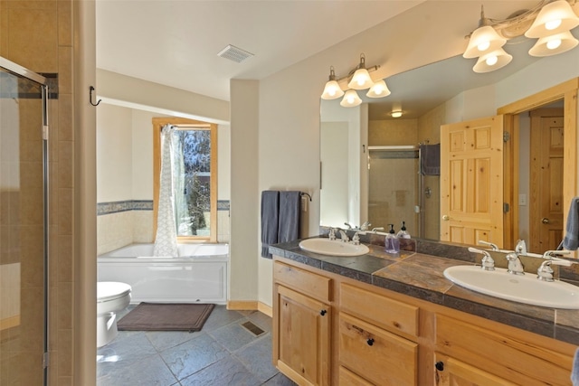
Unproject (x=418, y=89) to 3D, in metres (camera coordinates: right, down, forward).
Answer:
(0.84, -0.68, 1.61)

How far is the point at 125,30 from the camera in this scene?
179cm

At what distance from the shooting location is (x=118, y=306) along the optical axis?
6.79ft

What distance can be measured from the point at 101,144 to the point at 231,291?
2443 mm

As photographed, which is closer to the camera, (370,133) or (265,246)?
(370,133)

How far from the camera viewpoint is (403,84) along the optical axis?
5.42 feet

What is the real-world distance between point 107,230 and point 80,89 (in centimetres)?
266

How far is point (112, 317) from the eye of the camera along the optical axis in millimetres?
2080

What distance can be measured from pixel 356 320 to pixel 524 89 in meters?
1.40

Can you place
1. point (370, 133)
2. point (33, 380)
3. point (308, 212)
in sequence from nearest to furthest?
1. point (33, 380)
2. point (370, 133)
3. point (308, 212)

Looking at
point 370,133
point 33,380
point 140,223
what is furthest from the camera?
point 140,223

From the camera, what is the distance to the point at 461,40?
4.60 feet

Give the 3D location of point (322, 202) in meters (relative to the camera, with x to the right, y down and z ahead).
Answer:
(0.28, 0.08, 2.11)

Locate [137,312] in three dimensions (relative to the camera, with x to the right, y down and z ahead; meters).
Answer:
(-1.55, 1.22, 2.54)

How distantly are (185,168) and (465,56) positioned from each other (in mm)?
3426

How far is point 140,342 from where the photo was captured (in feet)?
6.79

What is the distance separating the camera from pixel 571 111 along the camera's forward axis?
108 cm

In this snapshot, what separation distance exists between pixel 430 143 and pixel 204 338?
7.61ft

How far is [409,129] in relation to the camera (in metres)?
1.64

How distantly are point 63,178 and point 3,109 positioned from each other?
1.20 feet

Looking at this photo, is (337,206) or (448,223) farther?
(337,206)

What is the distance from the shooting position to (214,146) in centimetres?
360

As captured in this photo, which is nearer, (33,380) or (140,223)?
(33,380)
